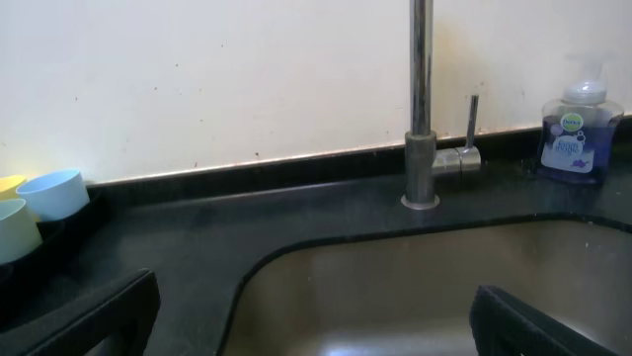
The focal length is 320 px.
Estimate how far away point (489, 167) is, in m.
0.49
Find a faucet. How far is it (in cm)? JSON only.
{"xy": [431, 162], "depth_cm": 39.4}
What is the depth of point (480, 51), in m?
0.45
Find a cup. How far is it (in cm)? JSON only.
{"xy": [53, 193], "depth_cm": 45.1}
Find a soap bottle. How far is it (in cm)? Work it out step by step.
Pixel: (583, 117)
Edge pixels: (564, 180), (598, 56)
Size in pixels = √((598 − 564)² + (180 − 56)²) = 129 px
Physical size ≈ 17.2 cm
Distance from the camera = focal length × physical size ÷ size in pixels = 320 × 17.2 ÷ 129 = 42.7 cm
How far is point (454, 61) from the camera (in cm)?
45.6
